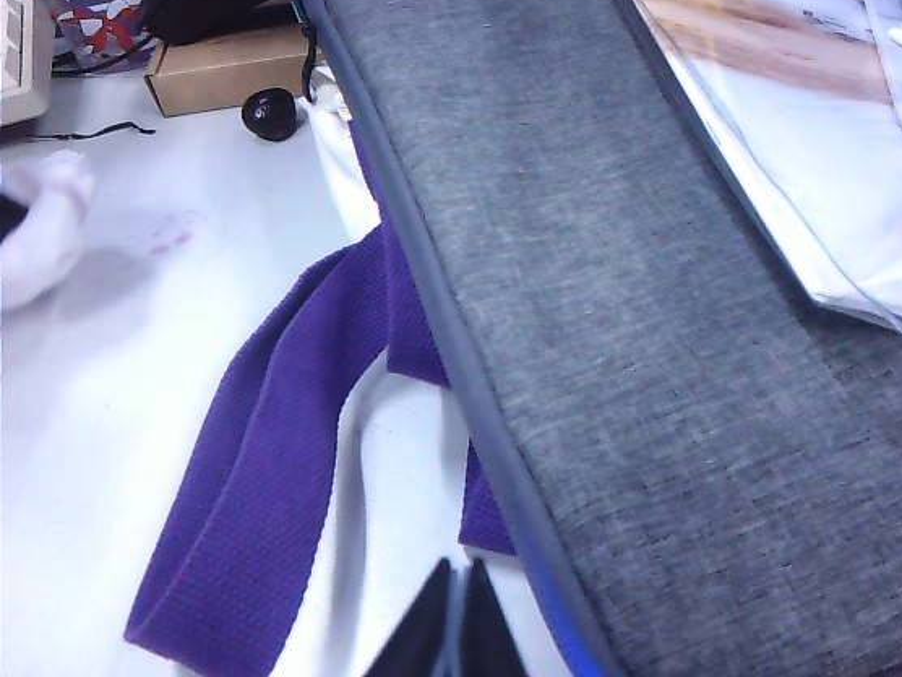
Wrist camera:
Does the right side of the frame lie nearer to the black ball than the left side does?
no
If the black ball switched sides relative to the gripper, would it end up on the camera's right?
yes
